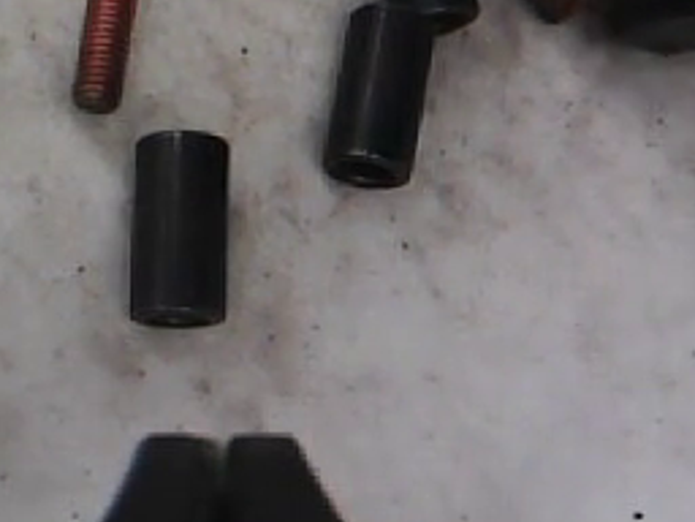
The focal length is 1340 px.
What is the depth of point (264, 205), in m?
0.260
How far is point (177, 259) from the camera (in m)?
0.236
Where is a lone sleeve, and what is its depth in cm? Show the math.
Position in the image: (185, 229)
Endpoints: (176, 328), (181, 132)
Apparent size = √((181 - 176)² + (328 - 132)²) = 196 px
True size ≈ 3.5 cm
Depth = focal length × true size / apparent size = 1340 × 3.5 / 196 = 23.9 cm
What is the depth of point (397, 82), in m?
0.259
